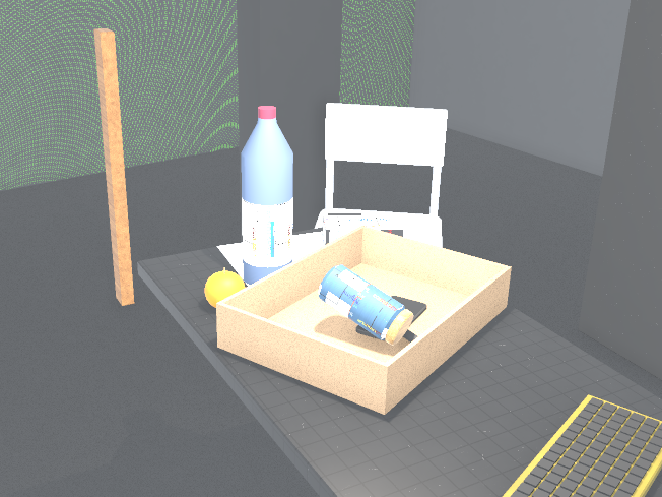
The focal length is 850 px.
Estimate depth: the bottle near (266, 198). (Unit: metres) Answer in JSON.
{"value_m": 1.42}
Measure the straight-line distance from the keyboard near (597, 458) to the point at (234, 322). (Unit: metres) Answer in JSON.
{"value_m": 0.54}
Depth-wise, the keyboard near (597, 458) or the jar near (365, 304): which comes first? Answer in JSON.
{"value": "keyboard"}
